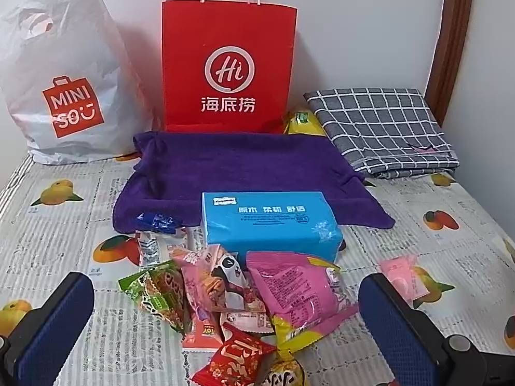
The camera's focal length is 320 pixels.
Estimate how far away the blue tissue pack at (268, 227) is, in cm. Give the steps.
Real span ~ 15.1 cm
Endpoints: (203, 228), (338, 227)
Apparent span = sqrt((338 - 203)**2 + (228 - 227)**2) = 135 px
Distance from the camera = focal length * real span / apparent span = 320 * 15.1 / 135 = 35.8 cm
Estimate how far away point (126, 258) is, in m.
0.360
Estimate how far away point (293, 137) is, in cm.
58.8
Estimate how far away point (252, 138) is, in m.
0.579
